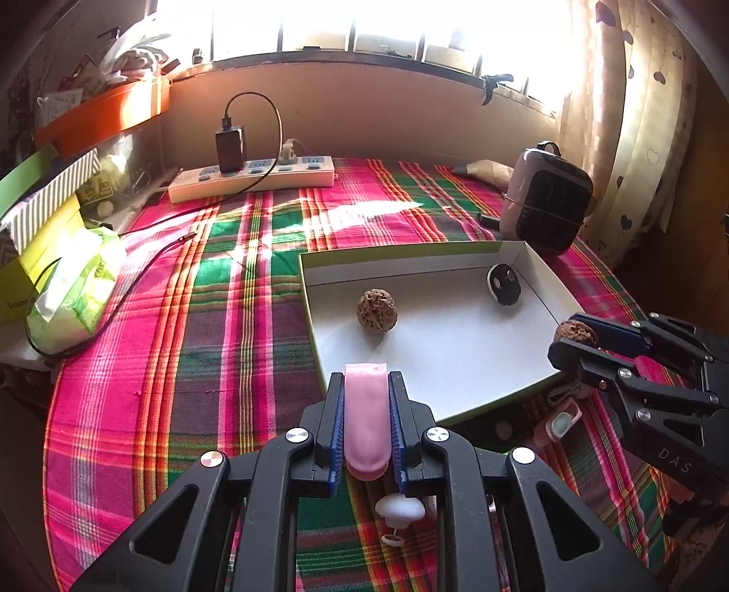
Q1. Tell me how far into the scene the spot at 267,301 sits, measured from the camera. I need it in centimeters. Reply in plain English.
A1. The distance from the camera to the spot at 267,301 is 22.0 centimeters.

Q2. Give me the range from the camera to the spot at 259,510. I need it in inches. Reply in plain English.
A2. The distance from the camera to the spot at 259,510 is 1.9 inches.

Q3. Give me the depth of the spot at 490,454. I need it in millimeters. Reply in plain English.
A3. The depth of the spot at 490,454 is 72 millimeters.

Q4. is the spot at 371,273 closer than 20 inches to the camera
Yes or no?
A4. yes

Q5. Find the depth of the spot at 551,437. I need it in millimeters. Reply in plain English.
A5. From the lens, the spot at 551,437 is about 142 millimeters away.

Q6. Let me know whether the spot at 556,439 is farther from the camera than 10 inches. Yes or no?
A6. no

